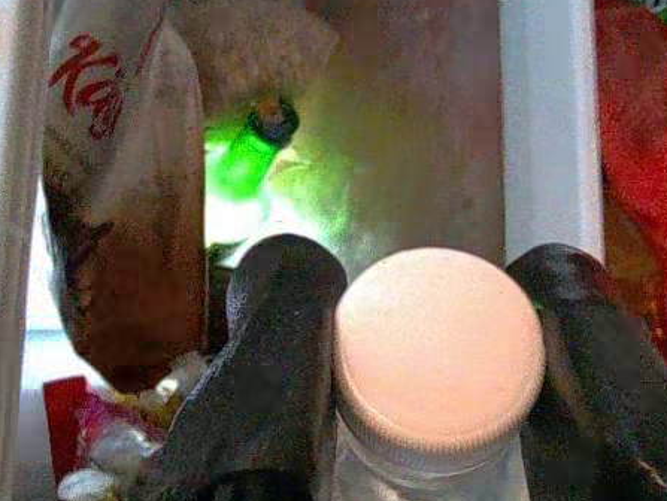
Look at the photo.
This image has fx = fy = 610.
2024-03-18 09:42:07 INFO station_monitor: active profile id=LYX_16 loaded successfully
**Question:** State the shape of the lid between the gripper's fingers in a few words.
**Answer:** Round, like a disc

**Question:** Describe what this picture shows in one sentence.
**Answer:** A gripper with two dark fingers holds a container with a pale lid above a white-edged compartment containing a brown package with red writing and a bright green object.

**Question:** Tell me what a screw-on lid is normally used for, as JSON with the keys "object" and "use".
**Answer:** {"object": "screw-on lid", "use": "closing and sealing a container"}

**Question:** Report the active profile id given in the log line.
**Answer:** The active profile id is LYX_16.

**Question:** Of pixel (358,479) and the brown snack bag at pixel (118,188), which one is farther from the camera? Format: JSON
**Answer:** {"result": "brown snack bag at pixel (118,188)"}

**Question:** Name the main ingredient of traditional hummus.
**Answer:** Chickpeas

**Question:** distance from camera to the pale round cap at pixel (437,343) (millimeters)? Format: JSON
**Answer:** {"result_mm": 76}

